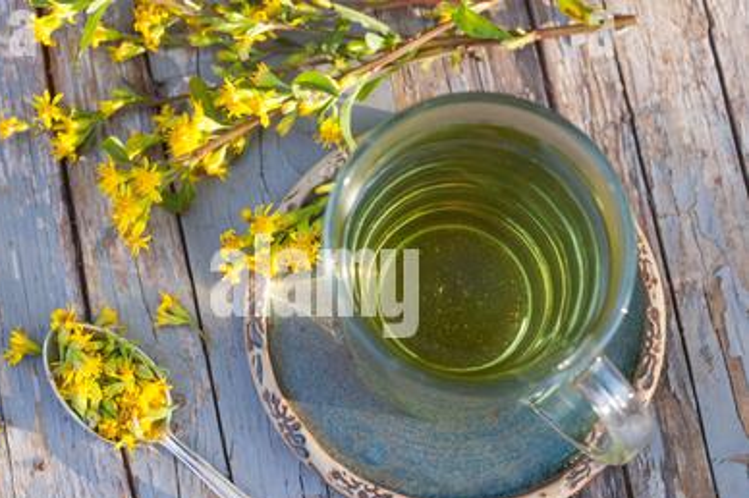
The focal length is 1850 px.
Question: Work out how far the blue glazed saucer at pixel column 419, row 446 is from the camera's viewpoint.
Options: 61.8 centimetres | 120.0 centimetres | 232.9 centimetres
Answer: 61.8 centimetres

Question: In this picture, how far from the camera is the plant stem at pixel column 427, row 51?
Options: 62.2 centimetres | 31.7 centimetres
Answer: 62.2 centimetres

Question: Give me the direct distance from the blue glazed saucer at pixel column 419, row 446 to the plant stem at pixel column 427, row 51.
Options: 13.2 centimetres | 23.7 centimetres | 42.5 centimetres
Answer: 13.2 centimetres

